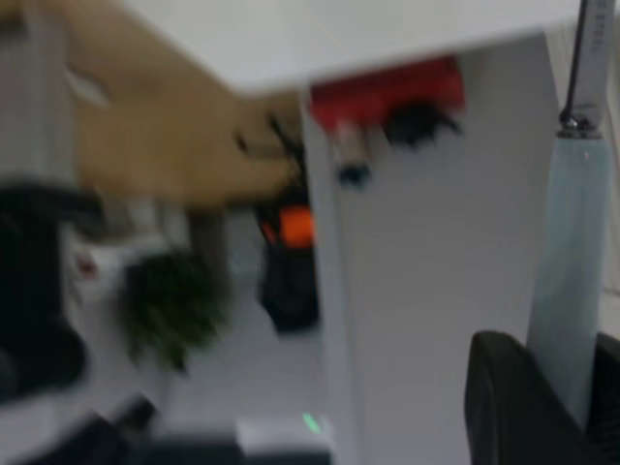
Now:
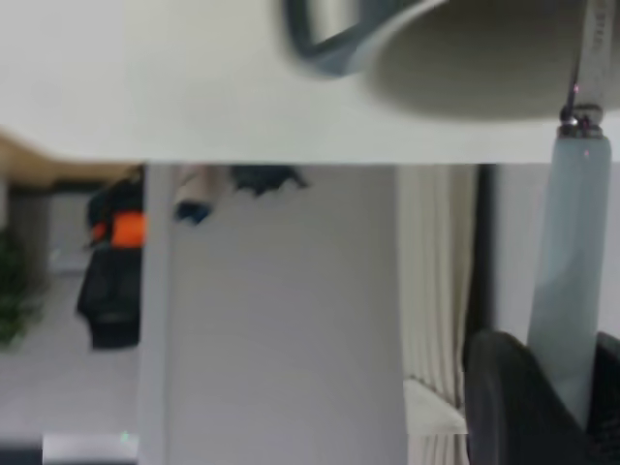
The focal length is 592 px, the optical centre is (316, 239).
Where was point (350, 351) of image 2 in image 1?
[528, 292]
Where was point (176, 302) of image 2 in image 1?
[347, 262]
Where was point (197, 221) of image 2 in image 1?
[357, 181]
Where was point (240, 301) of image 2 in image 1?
[408, 254]
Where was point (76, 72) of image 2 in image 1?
out of view
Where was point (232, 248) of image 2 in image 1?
[394, 203]
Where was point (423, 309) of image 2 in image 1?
[606, 227]
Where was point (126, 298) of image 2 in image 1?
[300, 291]
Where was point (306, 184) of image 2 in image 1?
[459, 128]
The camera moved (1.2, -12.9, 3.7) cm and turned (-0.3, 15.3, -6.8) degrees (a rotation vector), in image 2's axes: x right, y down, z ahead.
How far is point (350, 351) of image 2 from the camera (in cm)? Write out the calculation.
Same point in image 1: (528, 292)
Lens distortion: small
Without the rotation = (528, 292) rotated by (0.3, -15.3, 6.8) degrees = (355, 300)
Shift in y = 300 - 351 = -51 px
Pixels from centre = 300 - 239 = 61 px
Depth = (focal length * move down - pixels from centre * move ahead) / shift = (592 * (-12.9) - 61 * 3.7) / (-51) = (-7636.8 - 225.7) / (-51) = -7862.5 / (-51) = 154.2 cm
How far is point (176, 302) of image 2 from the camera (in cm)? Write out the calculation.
Same point in image 1: (347, 262)
Lens distortion: small
Without the rotation = (347, 262) rotated by (0.3, -15.3, 6.8) degrees = (184, 253)
Shift in y = 253 - 302 = -49 px
Pixels from centre = 253 - 239 = 14 px
Depth = (focal length * move down - pixels from centre * move ahead) / shift = (592 * (-12.9) - 14 * 3.7) / (-49) = (-7636.8 - 51.8) / (-49) = -7688.6 / (-49) = 156.9 cm
